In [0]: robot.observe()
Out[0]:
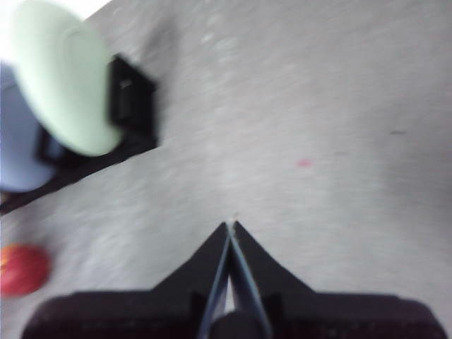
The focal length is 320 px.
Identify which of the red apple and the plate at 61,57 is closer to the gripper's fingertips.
plate
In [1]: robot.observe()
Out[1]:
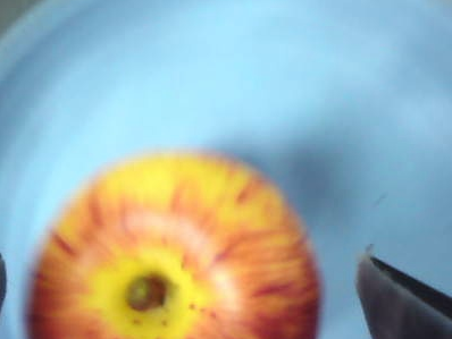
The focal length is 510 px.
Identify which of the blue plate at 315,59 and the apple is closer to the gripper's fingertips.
apple
